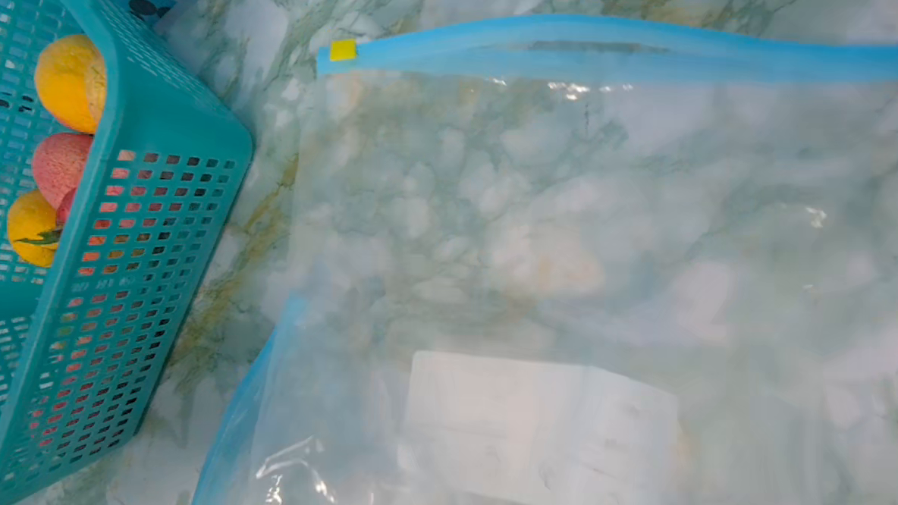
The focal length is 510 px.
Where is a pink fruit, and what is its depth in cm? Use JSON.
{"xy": [61, 156], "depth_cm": 39.2}
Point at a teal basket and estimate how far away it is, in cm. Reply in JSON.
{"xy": [31, 352], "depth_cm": 29.5}
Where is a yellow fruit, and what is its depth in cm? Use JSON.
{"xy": [72, 64], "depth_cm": 37.1}
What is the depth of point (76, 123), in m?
0.390
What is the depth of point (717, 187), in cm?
20.2
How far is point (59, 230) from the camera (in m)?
0.381
